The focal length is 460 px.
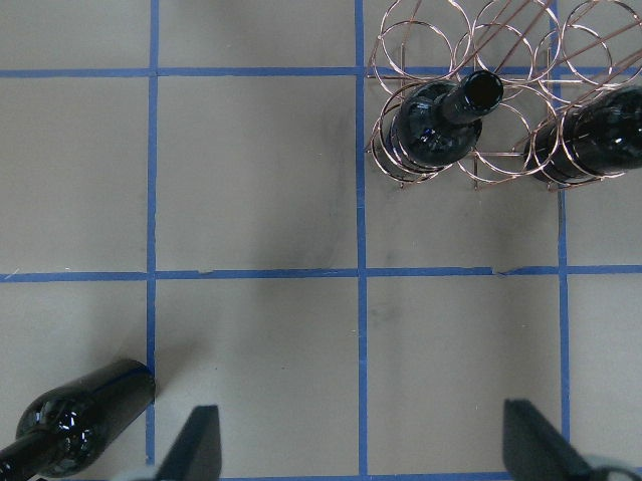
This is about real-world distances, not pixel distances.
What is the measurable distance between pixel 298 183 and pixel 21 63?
355 millimetres

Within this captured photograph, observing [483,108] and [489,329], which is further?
[489,329]

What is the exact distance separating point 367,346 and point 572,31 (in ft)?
1.485

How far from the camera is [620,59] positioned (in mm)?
553

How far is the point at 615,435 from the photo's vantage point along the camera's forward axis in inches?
21.25

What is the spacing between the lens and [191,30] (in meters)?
0.547

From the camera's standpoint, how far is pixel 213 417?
13.9cm

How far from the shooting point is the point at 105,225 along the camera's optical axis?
54.2 cm

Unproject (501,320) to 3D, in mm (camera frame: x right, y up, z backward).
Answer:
(212, -94, -542)

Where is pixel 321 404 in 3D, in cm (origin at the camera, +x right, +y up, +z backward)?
(0.0, -19.0, -53.9)

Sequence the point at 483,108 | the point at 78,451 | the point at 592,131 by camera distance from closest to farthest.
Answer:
1. the point at 483,108
2. the point at 78,451
3. the point at 592,131

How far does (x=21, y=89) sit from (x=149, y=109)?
15.1cm

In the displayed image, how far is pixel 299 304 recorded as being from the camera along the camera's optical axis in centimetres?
54.1

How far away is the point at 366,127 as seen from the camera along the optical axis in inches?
21.52

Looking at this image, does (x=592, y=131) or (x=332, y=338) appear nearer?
(x=592, y=131)

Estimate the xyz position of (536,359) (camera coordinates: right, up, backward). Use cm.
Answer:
(25.2, -14.0, -54.2)

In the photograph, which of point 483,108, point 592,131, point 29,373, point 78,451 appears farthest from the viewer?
point 29,373

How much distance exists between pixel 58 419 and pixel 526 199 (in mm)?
523

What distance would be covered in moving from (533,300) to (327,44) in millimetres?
389

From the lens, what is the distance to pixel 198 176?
54.4 centimetres

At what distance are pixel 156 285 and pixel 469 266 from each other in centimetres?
36.6

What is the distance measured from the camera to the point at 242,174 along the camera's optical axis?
54.4cm
